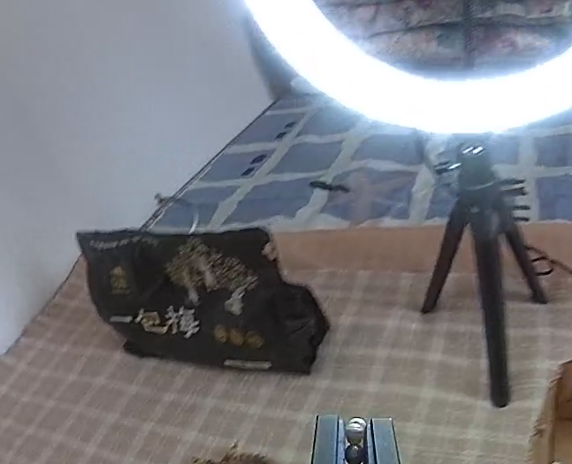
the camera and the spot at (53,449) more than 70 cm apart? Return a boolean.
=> False
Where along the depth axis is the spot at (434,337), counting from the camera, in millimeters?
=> About 477 mm
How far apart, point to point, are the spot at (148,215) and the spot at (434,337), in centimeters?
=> About 59.9 cm
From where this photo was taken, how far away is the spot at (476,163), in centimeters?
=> About 36.9 cm
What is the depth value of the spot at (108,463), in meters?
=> About 0.447 m
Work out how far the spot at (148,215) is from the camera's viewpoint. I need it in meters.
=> About 0.928 m
